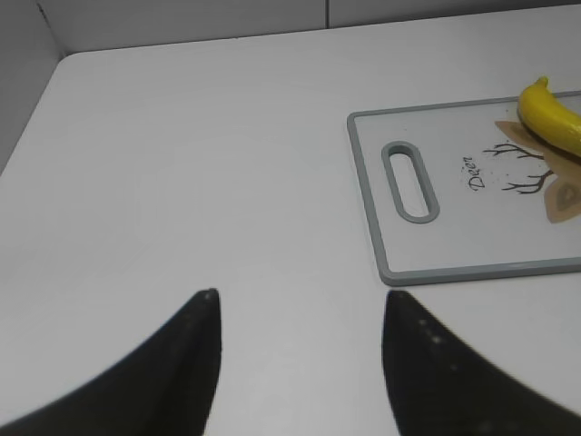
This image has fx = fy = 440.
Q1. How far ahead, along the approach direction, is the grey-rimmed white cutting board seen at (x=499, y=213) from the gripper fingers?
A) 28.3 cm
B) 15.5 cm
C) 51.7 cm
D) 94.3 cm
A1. A) 28.3 cm

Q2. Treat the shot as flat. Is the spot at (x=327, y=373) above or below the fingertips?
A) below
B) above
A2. A) below

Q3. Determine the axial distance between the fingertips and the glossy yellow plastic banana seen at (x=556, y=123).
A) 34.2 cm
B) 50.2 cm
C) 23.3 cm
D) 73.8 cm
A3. A) 34.2 cm

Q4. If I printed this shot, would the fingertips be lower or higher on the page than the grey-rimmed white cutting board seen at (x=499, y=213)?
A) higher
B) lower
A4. B) lower

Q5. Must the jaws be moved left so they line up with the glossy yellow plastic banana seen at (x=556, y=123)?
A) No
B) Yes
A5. A) No

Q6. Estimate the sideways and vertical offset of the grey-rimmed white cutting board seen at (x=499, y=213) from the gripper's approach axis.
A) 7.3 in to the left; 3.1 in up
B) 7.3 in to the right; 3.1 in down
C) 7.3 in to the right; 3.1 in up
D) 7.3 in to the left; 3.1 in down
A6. B) 7.3 in to the right; 3.1 in down

